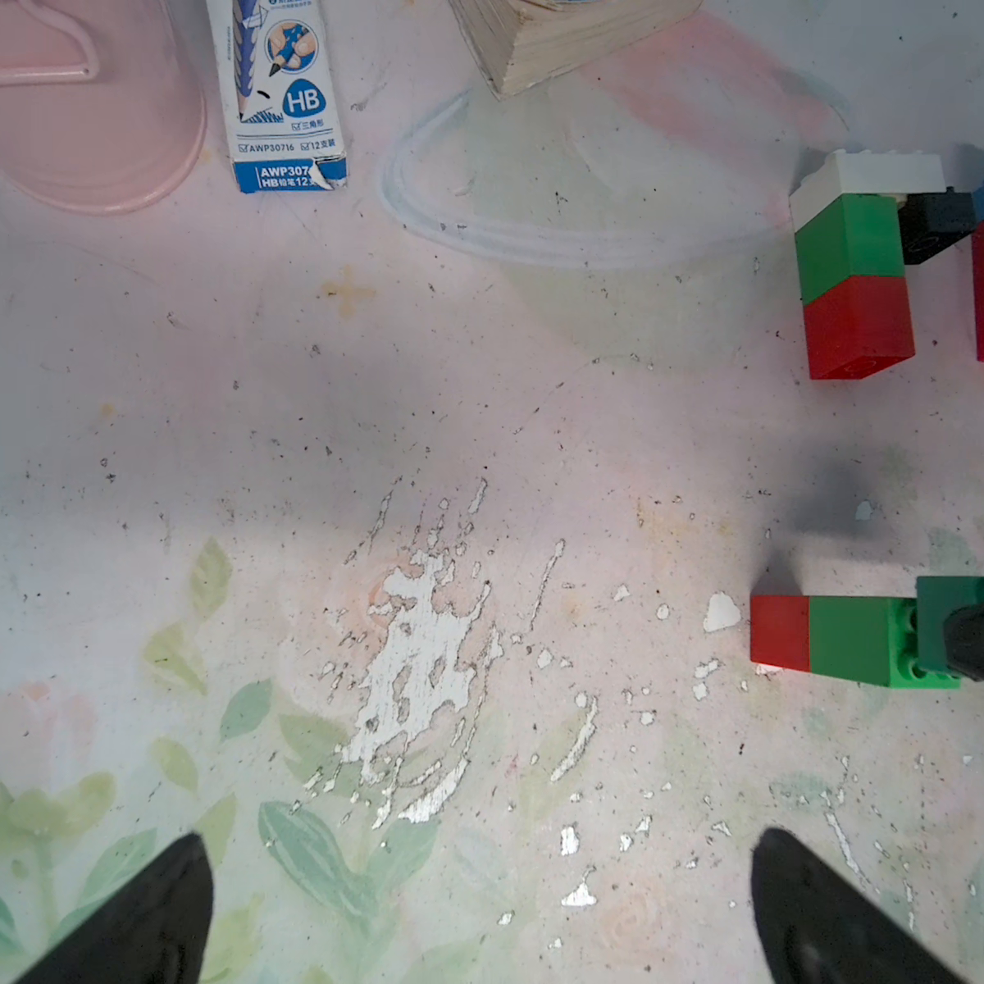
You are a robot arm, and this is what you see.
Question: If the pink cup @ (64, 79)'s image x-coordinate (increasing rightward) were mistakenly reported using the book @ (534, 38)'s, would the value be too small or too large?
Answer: Too large

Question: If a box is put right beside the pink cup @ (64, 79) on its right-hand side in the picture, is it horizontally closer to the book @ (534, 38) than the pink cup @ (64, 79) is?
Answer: Yes

